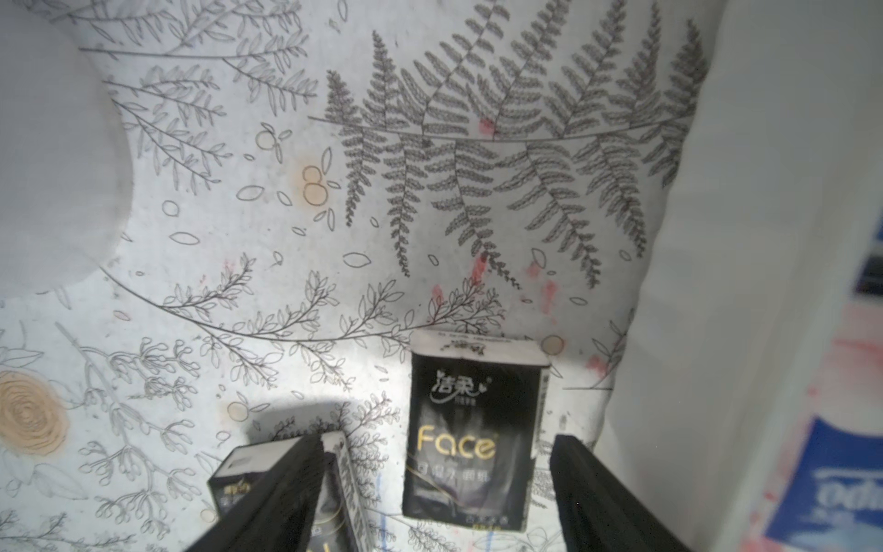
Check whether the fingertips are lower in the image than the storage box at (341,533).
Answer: No.
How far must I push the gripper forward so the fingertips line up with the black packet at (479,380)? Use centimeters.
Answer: About 1.4 centimeters.
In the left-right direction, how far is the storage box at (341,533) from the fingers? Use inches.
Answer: Approximately 1.5 inches left.
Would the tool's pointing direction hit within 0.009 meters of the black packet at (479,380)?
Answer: no
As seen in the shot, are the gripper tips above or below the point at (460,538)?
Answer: The gripper tips appear above the point at (460,538) in the shot.
